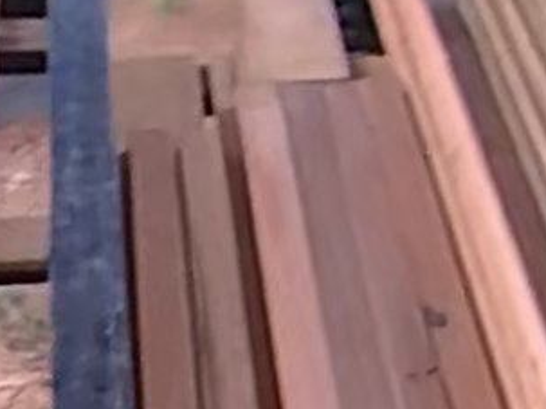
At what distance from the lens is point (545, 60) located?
1825 millimetres

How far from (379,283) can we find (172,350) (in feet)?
1.03

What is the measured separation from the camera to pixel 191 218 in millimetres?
1896

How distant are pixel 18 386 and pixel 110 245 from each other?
864mm

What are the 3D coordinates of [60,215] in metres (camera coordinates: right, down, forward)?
(-0.302, 0.015, 1.769)

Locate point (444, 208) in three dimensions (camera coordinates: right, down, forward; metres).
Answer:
(0.248, 0.006, 1.843)

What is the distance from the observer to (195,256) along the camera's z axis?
187.8 cm

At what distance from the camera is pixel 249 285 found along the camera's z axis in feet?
5.82

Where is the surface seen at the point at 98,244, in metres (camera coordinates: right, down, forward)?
(-0.248, 0.056, 1.767)

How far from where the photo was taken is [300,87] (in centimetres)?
219.3

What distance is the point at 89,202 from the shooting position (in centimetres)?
180.2

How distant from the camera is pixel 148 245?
6.430 feet

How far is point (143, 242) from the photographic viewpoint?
1965 millimetres

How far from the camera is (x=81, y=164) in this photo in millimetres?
1906
